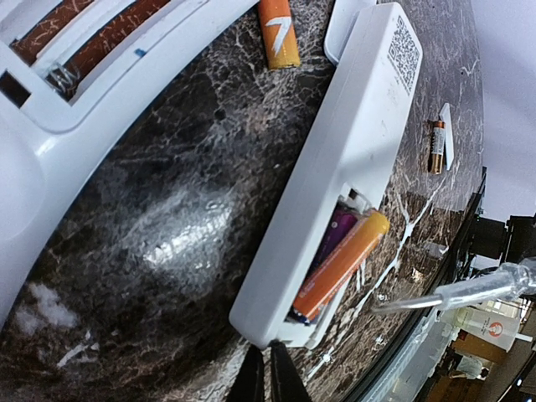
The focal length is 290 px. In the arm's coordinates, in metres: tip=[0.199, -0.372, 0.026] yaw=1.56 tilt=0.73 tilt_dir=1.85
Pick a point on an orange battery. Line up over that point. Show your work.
Orange battery: at (274, 12)
Where the gripper would land: (242, 335)
Error right in the picture ≈ 0.011 m
Error up in the picture ≈ 0.114 m
Picture right, in the arm's axes = (cos(yaw), sin(yaw)) = (cos(1.56), sin(1.56)) = (0.011, 1.000)
Picture up, in the arm's axes = (-sin(yaw), cos(yaw)) = (-1.000, 0.011)
Move = error right × picture right + error up × picture up = 0.011 × (0.011, 1.000) + 0.114 × (-1.000, 0.011) = (-0.114, 0.012) m
Goal = tip + move = (0.199, -0.372) + (-0.114, 0.012) = (0.085, -0.360) m
Distance to move = √((-0.114)² + 0.012²) = 0.115 m
Lined up to begin with (within 0.02 m)? 0.115 ≥ 0.02, so no
